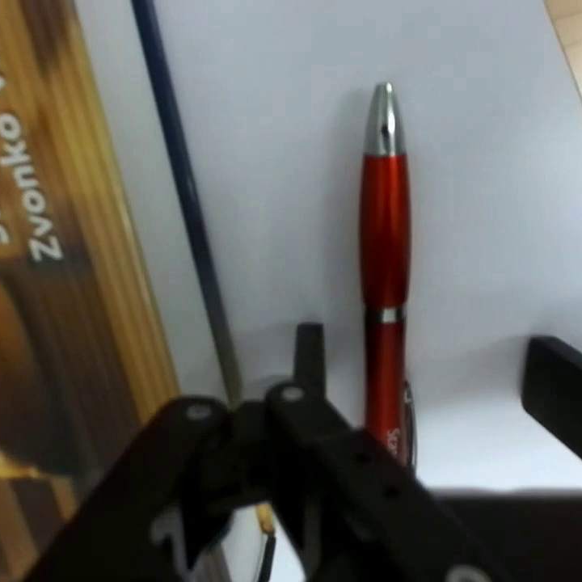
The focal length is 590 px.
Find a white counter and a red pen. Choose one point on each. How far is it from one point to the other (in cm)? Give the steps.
White counter: pixel (473, 235), depth ≈ 15.1 cm
Red pen: pixel (384, 235), depth ≈ 14.5 cm
Gap across the image ≈ 2.3 cm
Depth gap = 15.1 - 14.5 = 0.6 cm
Total distance = √(gap across the image² + depth gap²) = √(2.3² + 0.6²) = 2.4 cm
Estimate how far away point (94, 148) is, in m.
0.120
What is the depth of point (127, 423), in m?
0.145
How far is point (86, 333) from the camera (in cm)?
13.6
